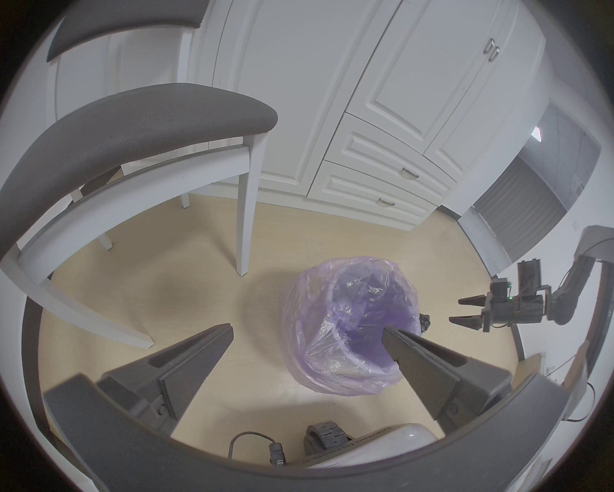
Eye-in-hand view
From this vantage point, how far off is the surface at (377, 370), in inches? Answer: 8.3 in
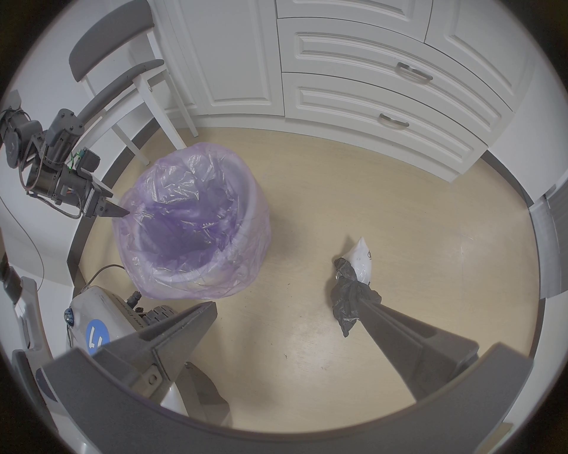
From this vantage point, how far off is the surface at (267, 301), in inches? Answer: 14.6 in
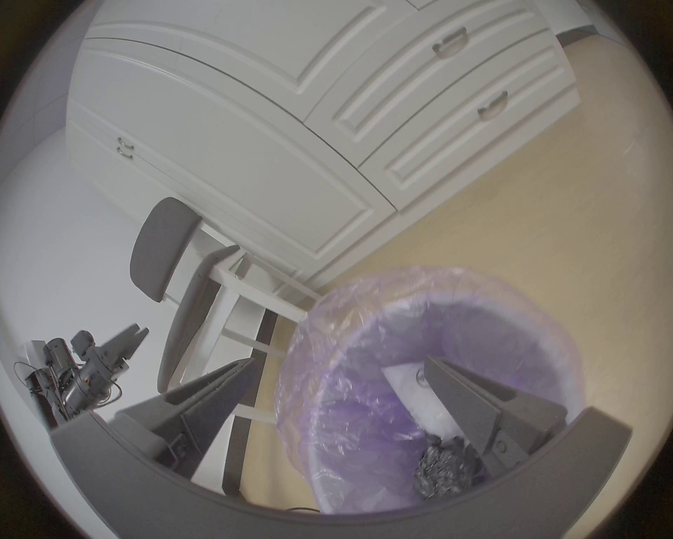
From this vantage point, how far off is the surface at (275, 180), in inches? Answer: 19.2 in
